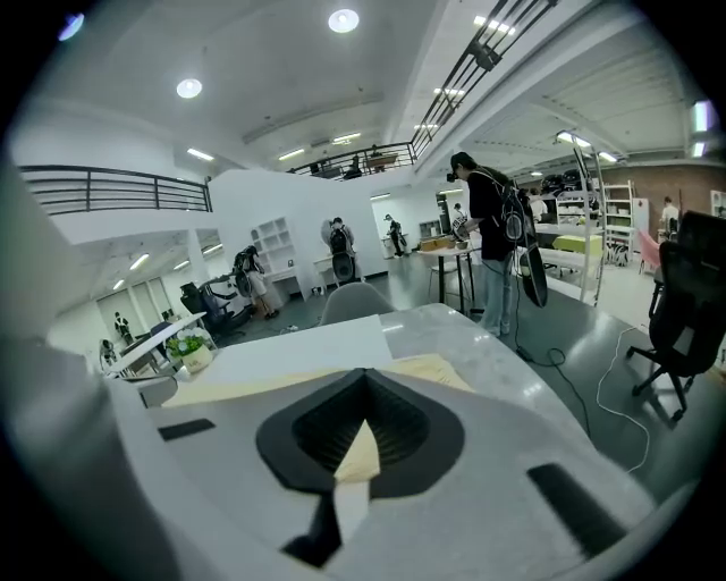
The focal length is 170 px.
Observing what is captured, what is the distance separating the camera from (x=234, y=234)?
3633mm

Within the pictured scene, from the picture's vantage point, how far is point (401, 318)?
1.893ft

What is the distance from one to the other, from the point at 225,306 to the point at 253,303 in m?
1.34

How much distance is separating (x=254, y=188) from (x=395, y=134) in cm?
598.4

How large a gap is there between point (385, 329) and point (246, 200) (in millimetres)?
4662

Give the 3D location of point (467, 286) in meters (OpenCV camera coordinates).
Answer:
(1.512, 0.030, 2.269)

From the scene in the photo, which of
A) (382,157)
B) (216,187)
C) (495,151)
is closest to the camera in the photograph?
(495,151)

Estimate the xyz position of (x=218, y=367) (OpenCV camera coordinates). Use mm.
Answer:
(-562, 319, 501)

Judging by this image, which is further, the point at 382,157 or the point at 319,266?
the point at 382,157

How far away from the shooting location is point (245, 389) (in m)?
0.37

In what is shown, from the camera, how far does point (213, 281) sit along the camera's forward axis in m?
2.73

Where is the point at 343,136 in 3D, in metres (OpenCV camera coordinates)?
(-0.945, -6.637, 6.231)

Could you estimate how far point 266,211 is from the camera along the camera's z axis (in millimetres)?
3530

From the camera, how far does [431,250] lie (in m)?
1.67

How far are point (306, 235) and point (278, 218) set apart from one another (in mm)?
752

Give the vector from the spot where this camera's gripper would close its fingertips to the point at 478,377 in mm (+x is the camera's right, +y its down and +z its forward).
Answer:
(231, 130, 168)

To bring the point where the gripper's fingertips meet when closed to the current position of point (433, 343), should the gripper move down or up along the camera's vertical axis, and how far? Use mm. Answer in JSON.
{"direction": "down", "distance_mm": 99}

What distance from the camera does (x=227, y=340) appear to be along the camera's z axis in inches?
97.21

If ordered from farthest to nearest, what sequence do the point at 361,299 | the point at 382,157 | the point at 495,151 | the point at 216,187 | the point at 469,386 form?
the point at 382,157 → the point at 216,187 → the point at 495,151 → the point at 361,299 → the point at 469,386

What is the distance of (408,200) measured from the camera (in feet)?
18.23

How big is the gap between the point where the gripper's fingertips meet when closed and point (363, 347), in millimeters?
388

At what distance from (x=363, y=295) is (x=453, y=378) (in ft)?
2.12

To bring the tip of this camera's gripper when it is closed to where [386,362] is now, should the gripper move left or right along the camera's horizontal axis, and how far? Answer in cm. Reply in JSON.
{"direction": "right", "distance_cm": 6.0}

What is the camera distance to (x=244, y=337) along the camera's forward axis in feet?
8.13

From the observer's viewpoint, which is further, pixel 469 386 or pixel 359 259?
pixel 359 259

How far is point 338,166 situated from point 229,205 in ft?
11.75

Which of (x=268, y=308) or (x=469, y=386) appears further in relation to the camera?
(x=268, y=308)
